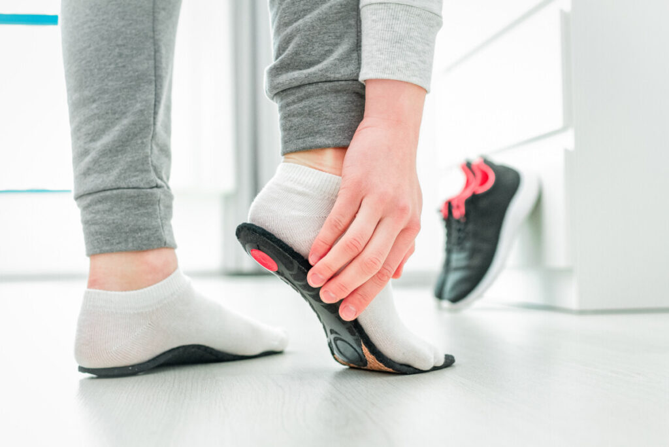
<question>Now determine: the black sneaker at column 482, row 229 or the white ankle sock at column 163, row 325, which is farther from the camera?</question>
<answer>The black sneaker.</answer>
<question>How far away does the sweatpants cuff at column 127, row 220 sit from the point where this was shot?</question>
<answer>0.85 m.</answer>
<question>How far off is the black insole at column 328, row 313 from whoever took this picture?</question>
<answer>0.80 m.</answer>
<question>Estimate depth: the spot at pixel column 615, row 22.</question>
<answer>1.38 m.</answer>
<question>quick check: the spot at pixel column 461, row 65 or the spot at pixel column 651, row 71 closer to cam?</question>
<answer>The spot at pixel column 651, row 71.</answer>
<question>What's the distance from my viewpoint to the spot at pixel column 661, row 221?</question>
<answer>1.38 m.</answer>
